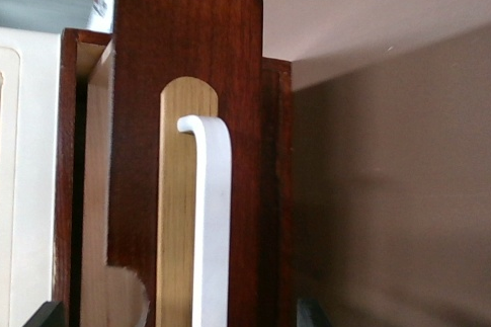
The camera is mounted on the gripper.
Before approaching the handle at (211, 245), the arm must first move 1.4 cm right and 1.9 cm up.
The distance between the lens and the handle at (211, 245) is 15.8 cm.
